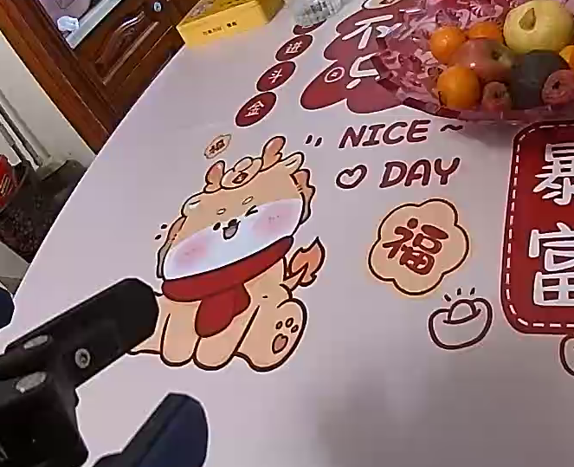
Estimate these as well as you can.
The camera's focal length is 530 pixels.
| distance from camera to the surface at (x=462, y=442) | 29.1cm. |
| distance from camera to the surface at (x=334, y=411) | 34.8cm. |
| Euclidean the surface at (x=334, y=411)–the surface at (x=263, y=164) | 29.6cm. |
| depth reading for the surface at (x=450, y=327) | 34.4cm. |
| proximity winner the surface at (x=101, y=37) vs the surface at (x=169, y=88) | The surface at (x=169, y=88). |
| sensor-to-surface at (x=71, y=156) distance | 167.1cm. |
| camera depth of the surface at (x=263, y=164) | 56.5cm. |
